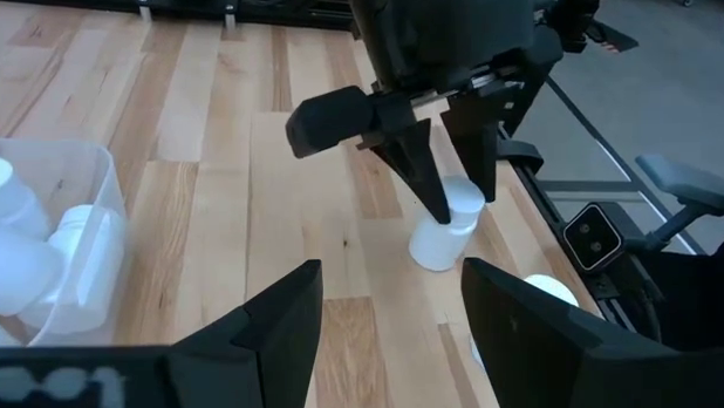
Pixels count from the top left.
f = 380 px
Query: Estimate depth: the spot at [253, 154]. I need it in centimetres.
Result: Approximately 36.2 centimetres.
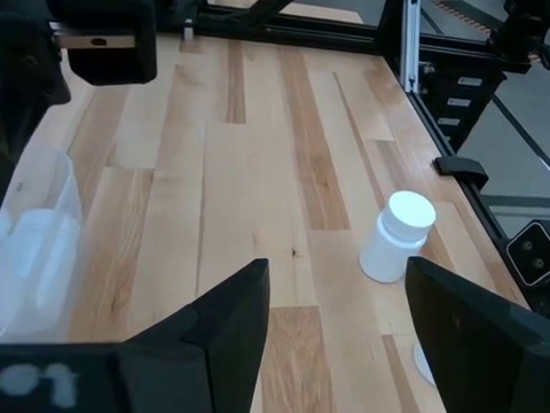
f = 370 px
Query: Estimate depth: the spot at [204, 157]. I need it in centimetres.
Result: Approximately 37.7 centimetres.
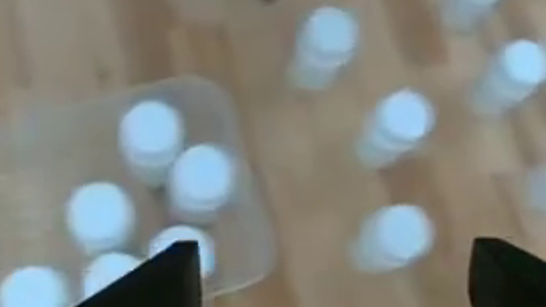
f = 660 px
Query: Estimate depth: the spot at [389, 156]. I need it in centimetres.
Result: Approximately 47.8 centimetres.
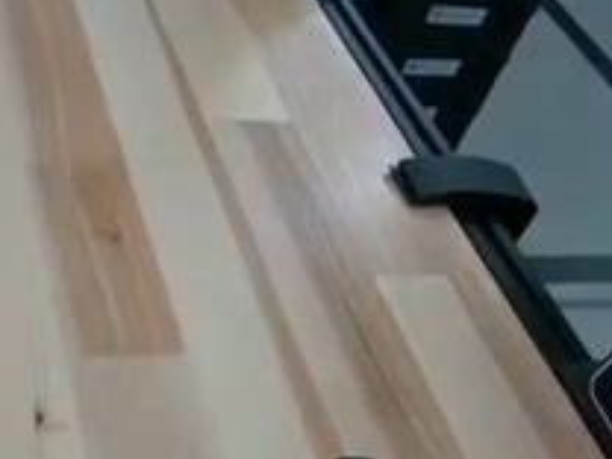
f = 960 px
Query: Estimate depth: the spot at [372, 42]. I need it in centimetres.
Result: Approximately 54.2 centimetres.
